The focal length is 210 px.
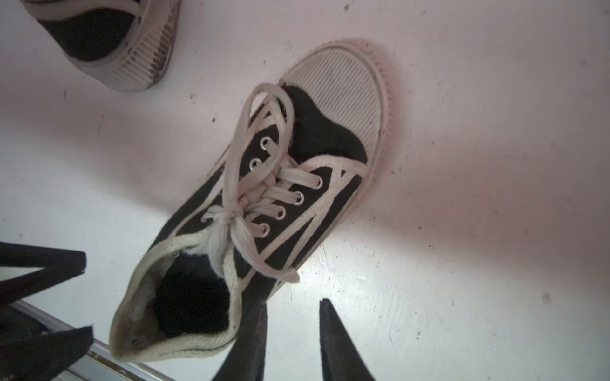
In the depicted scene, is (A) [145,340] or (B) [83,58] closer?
(A) [145,340]

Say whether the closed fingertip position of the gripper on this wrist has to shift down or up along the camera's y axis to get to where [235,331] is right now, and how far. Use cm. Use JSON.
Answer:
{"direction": "down", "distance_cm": 3.0}

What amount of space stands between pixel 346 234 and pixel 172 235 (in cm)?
12.9

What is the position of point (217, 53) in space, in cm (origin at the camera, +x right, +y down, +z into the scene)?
(-7.0, -11.6, 19.3)

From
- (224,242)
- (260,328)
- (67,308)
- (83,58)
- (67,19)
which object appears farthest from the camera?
(67,308)

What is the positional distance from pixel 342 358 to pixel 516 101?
7.79 inches

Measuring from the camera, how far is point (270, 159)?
0.433ft

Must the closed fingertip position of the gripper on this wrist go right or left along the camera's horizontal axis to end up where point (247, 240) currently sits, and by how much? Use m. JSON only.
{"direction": "left", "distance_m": 0.027}

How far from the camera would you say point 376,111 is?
0.491 feet

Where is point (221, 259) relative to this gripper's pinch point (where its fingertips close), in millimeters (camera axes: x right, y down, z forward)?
(-43, -14, 28)

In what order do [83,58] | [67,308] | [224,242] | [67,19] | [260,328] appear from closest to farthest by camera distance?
1. [260,328]
2. [224,242]
3. [67,19]
4. [83,58]
5. [67,308]

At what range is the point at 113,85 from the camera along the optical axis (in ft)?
0.630

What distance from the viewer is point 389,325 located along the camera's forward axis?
0.571 feet

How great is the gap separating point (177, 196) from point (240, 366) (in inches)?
7.14

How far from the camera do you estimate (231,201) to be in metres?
0.118

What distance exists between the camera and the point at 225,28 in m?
0.190

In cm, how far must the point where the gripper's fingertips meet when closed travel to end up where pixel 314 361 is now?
13.0

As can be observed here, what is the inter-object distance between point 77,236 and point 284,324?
24.4cm

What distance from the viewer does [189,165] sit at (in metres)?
0.203

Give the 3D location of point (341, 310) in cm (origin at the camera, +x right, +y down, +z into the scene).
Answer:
(4.0, 9.5, 18.1)

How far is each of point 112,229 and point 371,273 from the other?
262 mm

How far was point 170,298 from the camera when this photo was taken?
14.5 centimetres

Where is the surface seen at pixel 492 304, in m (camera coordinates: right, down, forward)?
(0.147, 0.079, 0.159)

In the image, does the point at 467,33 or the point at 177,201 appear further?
the point at 177,201

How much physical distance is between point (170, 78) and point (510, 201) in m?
0.299

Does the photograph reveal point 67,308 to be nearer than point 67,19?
No

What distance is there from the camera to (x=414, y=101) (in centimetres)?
16.3
